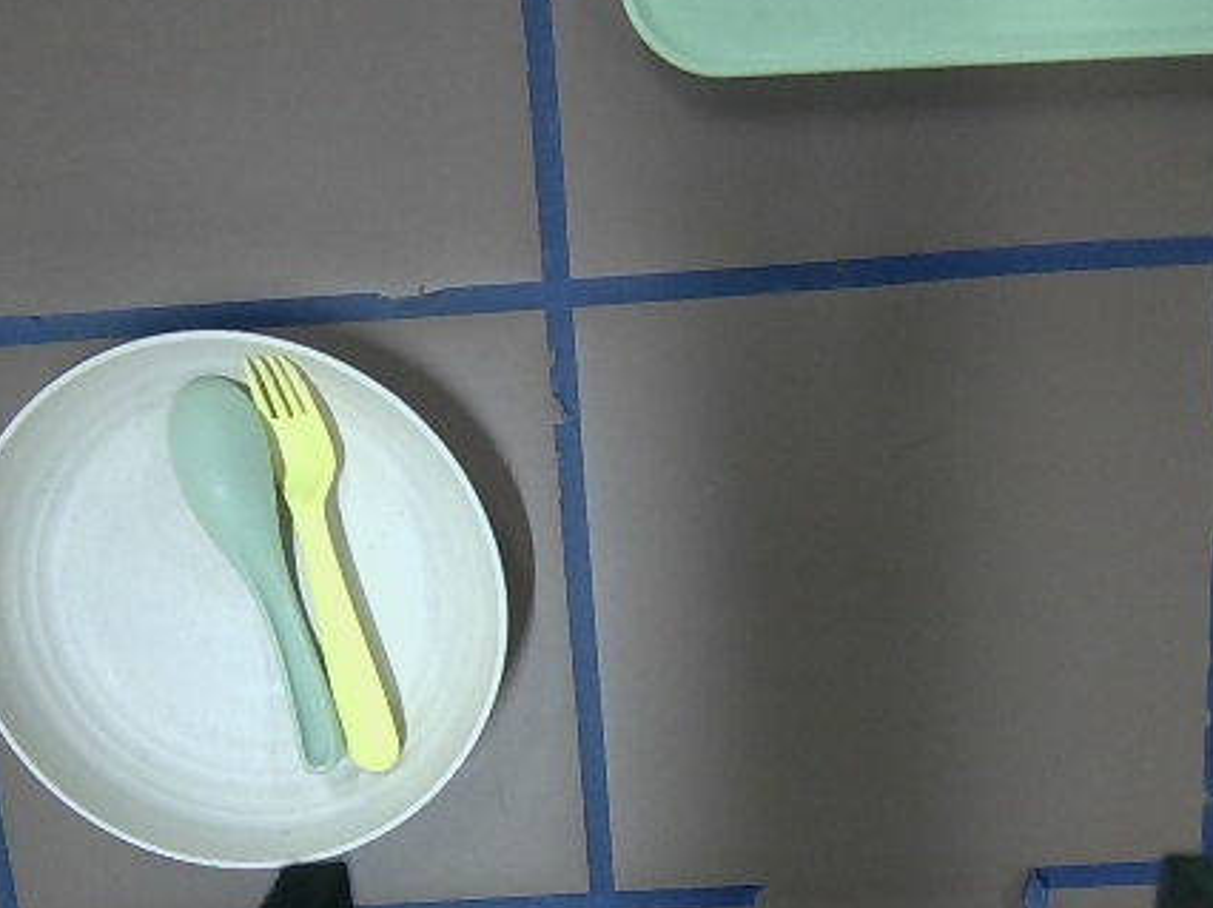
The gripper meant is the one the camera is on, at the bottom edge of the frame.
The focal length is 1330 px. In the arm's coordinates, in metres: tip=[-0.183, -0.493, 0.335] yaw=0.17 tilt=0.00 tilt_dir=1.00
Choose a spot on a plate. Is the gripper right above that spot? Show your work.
Plate: at (115, 641)
Spot straight below the gripper: (705, 487)
Offset right in the picture ≈ -0.226 m
Offset up in the picture ≈ -0.056 m
Picture right, in the arm's axes = (cos(yaw), sin(yaw)) = (cos(0.17), sin(0.17)) = (0.986, 0.169)
Picture up, in the arm's axes = (-sin(yaw), cos(yaw)) = (-0.169, 0.986)
Move = offset right * picture right + offset up * picture up = -0.226 * (0.986, 0.169) + (-0.056) * (-0.169, 0.986) = (-0.213, -0.093) m
Target = tip + move = (-0.183, -0.493) + (-0.213, -0.093) = (-0.396, -0.586) m
Length of the move = sqrt((-0.213)^2 + (-0.093)^2) = 0.232 m
Lined up (within 0.02 m)? 0.232 >= 0.02, so no
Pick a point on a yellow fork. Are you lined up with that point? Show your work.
Yellow fork: at (280, 388)
Spot straight below the gripper: (705, 487)
Offset right in the picture ≈ -0.149 m
Offset up in the picture ≈ 0.040 m
Picture right, in the arm's axes = (cos(yaw), sin(yaw)) = (cos(0.17), sin(0.17)) = (0.986, 0.169)
Picture up, in the arm's axes = (-sin(yaw), cos(yaw)) = (-0.169, 0.986)
Move = offset right * picture right + offset up * picture up = -0.149 * (0.986, 0.169) + 0.040 * (-0.169, 0.986) = (-0.154, 0.014) m
Target = tip + move = (-0.183, -0.493) + (-0.154, 0.014) = (-0.337, -0.479) m
Length of the move = sqrt((-0.154)^2 + 0.014^2) = 0.155 m
Lined up (within 0.02 m)? 0.155 >= 0.02, so no
